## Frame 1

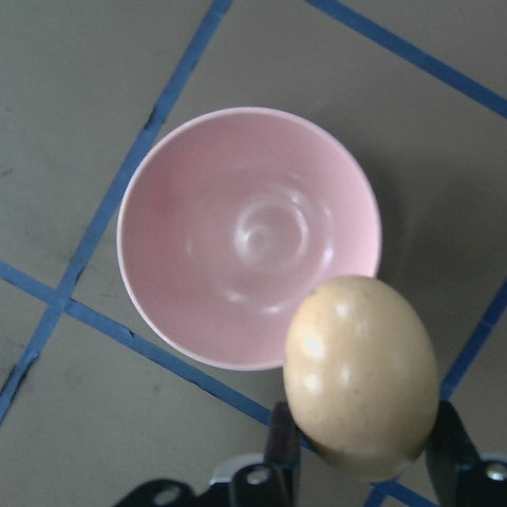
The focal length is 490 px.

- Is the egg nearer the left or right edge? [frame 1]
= right
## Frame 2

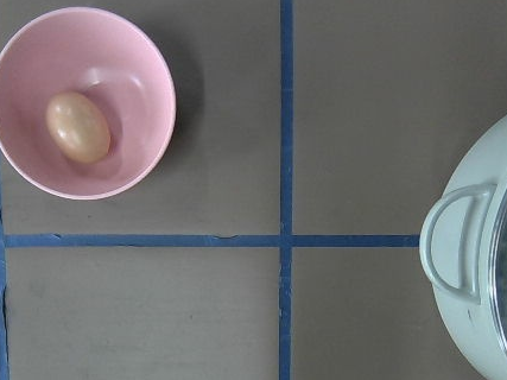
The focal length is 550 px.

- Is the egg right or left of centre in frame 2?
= left
